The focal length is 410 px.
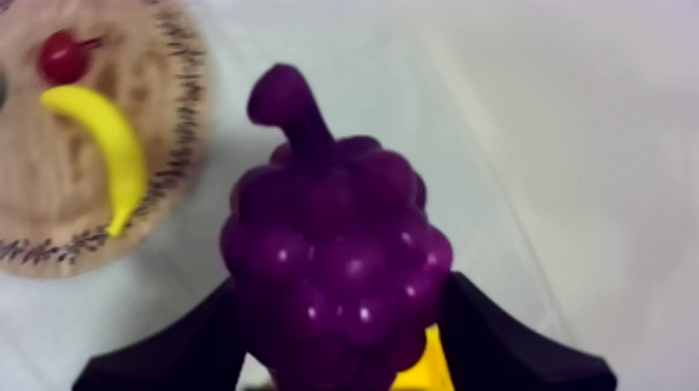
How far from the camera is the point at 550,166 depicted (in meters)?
0.44

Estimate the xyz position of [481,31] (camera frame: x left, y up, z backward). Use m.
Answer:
(-0.134, 0.184, -0.409)

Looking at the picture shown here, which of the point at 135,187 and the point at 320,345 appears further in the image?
the point at 135,187

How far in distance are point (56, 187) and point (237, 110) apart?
186 millimetres

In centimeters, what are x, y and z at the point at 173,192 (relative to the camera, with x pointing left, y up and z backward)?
(16.0, 0.4, -32.1)

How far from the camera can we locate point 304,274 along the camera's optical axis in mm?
98

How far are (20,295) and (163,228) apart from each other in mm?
157

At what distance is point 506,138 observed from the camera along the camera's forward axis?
1.522ft

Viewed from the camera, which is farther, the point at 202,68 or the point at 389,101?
the point at 389,101

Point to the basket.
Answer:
(426, 363)

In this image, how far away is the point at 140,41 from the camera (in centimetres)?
32.1

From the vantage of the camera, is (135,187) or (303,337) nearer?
(303,337)

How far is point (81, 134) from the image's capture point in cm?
29.4

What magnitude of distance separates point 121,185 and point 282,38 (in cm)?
21.7

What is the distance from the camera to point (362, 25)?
0.43 metres

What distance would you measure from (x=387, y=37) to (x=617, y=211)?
1.102 feet

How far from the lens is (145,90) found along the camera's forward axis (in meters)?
0.32

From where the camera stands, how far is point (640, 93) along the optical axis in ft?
1.03
